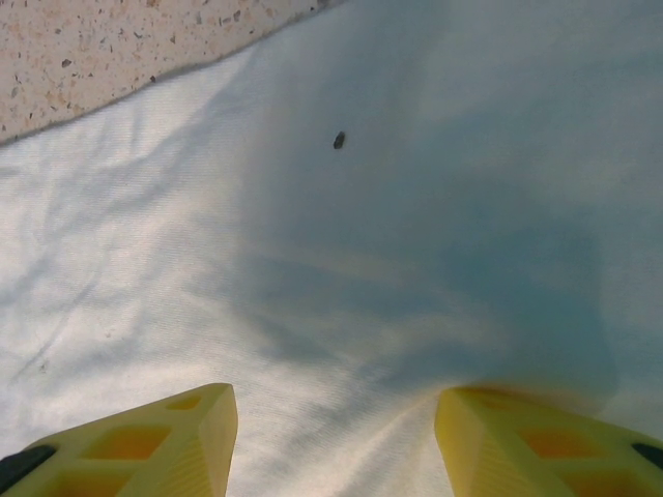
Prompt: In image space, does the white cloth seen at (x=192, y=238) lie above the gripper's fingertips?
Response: yes

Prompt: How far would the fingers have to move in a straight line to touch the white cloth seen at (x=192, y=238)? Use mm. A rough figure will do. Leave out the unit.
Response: 61

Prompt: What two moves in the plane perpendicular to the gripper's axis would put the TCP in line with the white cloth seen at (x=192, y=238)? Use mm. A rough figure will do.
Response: left: 42, up: 25

